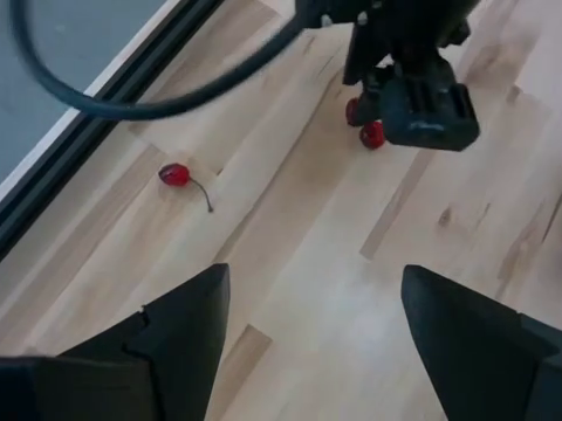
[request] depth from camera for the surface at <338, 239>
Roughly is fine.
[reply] The camera is 313 mm from the surface at <338, 239>.
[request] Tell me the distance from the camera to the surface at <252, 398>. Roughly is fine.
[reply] The depth is 280 mm.
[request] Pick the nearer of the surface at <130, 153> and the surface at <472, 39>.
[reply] Should be the surface at <130, 153>.
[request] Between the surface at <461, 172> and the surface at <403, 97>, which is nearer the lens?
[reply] The closer one is the surface at <403, 97>.
